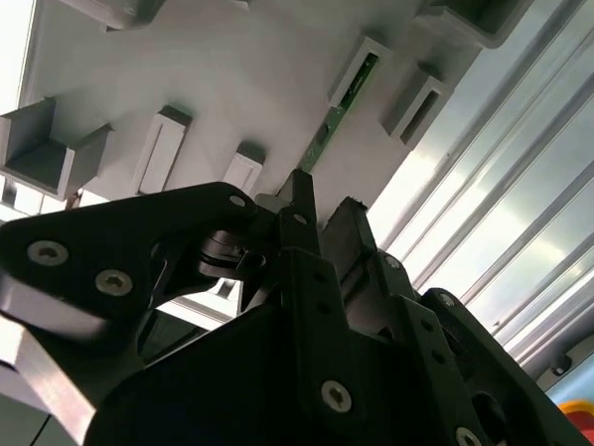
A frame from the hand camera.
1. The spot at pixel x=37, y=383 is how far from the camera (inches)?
2.6 inches.
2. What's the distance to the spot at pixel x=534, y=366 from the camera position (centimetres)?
It's about 31.8 centimetres away.
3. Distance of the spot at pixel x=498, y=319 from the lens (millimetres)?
300 millimetres from the camera.
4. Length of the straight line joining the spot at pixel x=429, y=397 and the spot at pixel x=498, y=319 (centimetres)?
Close to 26.7 centimetres.
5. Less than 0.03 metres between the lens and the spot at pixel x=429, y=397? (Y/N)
N.
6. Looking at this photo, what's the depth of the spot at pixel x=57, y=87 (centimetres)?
Estimated at 21.8 centimetres.
